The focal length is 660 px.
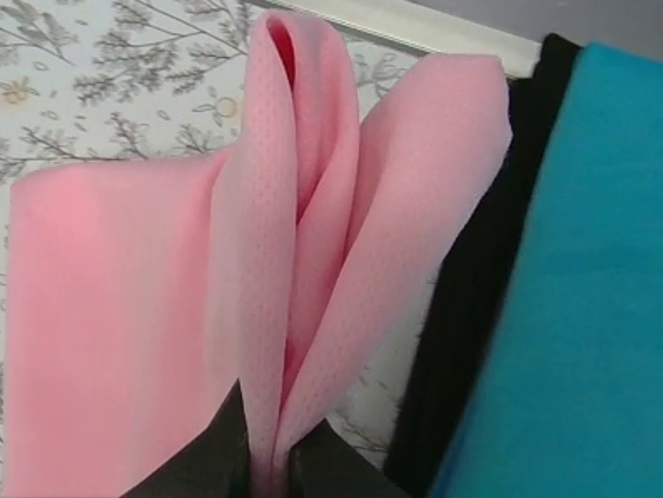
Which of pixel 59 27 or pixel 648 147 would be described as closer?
pixel 648 147

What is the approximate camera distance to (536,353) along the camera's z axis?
19.5cm

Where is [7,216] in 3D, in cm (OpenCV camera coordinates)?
(-14.3, -1.5, 27.9)

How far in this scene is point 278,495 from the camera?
0.10 m

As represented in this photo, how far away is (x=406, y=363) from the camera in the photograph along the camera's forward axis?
0.909 ft

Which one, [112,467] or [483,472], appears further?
[112,467]

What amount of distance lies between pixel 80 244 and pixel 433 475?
159 mm

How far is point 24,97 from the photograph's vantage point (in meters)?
0.29

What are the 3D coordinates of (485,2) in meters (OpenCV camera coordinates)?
(0.068, -0.110, 0.309)

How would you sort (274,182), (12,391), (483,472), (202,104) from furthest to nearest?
(202,104)
(12,391)
(483,472)
(274,182)

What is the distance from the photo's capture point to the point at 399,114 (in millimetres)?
119

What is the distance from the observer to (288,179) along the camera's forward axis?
0.343ft

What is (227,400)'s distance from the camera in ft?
0.40

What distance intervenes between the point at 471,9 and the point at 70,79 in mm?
185

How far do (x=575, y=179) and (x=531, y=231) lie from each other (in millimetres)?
21

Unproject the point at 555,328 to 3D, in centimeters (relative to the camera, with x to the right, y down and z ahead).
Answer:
(6.6, 2.4, 19.8)

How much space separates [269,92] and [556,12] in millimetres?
236

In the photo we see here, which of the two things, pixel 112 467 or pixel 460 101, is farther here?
pixel 112 467

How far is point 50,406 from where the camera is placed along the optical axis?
0.24 m

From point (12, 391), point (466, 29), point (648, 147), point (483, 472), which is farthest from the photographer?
point (466, 29)

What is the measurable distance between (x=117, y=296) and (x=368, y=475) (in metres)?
0.17

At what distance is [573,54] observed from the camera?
279mm

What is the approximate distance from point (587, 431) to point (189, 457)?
0.450ft
